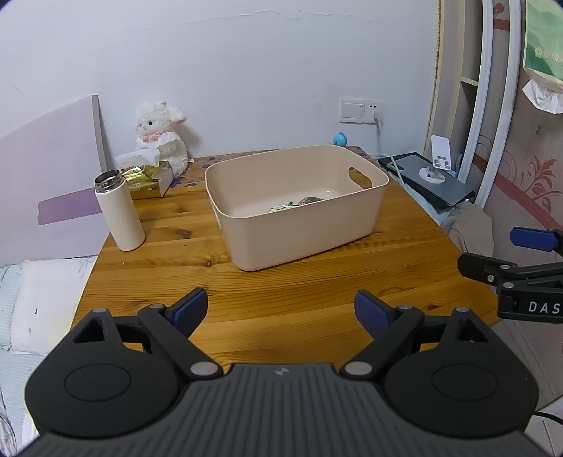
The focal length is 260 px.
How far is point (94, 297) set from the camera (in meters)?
0.361

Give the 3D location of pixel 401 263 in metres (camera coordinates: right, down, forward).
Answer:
(0.208, 0.058, 0.425)

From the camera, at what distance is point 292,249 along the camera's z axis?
402mm

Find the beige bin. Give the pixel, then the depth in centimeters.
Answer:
[299, 225], 37.1 centimeters

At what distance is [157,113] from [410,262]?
0.700 m

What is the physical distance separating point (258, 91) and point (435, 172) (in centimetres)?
63.9

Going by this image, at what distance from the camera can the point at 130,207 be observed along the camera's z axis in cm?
42.5

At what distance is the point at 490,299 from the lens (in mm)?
342

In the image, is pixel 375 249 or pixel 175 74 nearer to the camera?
pixel 375 249

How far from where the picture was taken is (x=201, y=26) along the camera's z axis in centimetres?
55.2

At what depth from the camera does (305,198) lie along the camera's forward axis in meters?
0.542

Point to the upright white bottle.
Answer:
[119, 210]

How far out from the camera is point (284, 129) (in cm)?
80.4

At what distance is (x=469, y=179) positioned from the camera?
77.2 cm

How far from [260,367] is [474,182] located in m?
0.995

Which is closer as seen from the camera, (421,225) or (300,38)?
(421,225)

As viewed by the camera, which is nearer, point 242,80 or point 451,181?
point 242,80

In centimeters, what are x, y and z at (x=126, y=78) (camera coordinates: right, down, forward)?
(-46.6, -45.2, 59.1)

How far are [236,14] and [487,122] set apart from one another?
2.819ft
